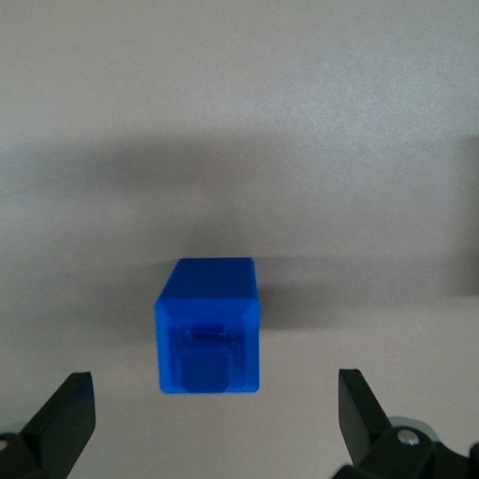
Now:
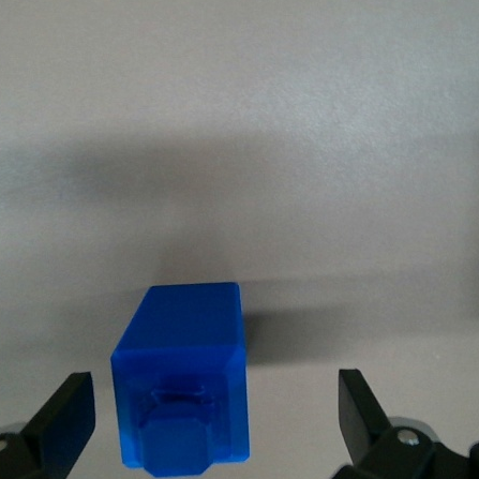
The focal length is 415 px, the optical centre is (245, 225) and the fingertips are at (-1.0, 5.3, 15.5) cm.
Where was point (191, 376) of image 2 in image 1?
[217, 320]
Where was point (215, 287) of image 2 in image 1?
[234, 261]
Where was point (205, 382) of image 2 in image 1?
[227, 325]
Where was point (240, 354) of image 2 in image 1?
[255, 306]
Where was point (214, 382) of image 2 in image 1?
[235, 325]
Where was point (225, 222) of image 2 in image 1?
[244, 207]
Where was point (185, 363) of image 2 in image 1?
[213, 312]
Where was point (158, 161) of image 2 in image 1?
[190, 154]
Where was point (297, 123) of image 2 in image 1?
[307, 126]
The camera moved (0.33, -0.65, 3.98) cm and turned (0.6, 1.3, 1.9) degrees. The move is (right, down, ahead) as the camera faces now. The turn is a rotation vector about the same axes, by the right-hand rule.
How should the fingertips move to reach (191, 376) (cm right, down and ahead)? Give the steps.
Same point in image 1: (217, 320)
Lens distortion: small
With the camera's turn undone = (217, 320) rotated by (-0.6, -1.3, -1.9) degrees = (211, 326)
Parallax in y = 326 - 376 = -50 px
Pixels from centre = 326 - 225 = 101 px
Depth = (focal length * move down - pixels from centre * move ahead) / parallax = (415 * (-0.65) - 101 * 3.98) / (-50) = (-269.75 - 401.98) / (-50) = -671.73 / (-50) = 13.4 cm
Right of the camera = (x - centre x) * depth / focal length = (191 - 245) * 13.4 / 415 = -1.7 cm
Down from the camera = (y - centre y) * depth / focal length = (376 - 225) * 13.4 / 415 = 4.9 cm
Offset = (right, down, depth) - fingertips = (-1.7, 4.9, 13.4) - (-1.0, 5.3, 15.5) = (-0.7, -0.4, -2.1) cm
Between the fingers? yes
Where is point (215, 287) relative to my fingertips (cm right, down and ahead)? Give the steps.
Same point in image 1: (234, 261)
Lens distortion: small
With the camera's turn undone = (234, 261) rotated by (-0.6, -1.3, -1.9) degrees = (226, 266)
Parallax in y = 266 - 287 = -21 px
Pixels from centre = 266 - 225 = 41 px
Depth = (focal length * move down - pixels from centre * move ahead) / parallax = (415 * (-0.65) - 41 * 3.98) / (-21) = (-269.75 - 163.18) / (-21) = -432.93 / (-21) = 20.6 cm
Right of the camera = (x - centre x) * depth / focal length = (215 - 245) * 20.6 / 415 = -1.5 cm
Down from the camera = (y - centre y) * depth / focal length = (287 - 225) * 20.6 / 415 = 3.1 cm
Offset = (right, down, depth) - fingertips = (-1.5, 3.1, 20.6) - (-1.0, 5.3, 15.5) = (-0.5, -2.2, 5.1) cm
Between the fingers? no
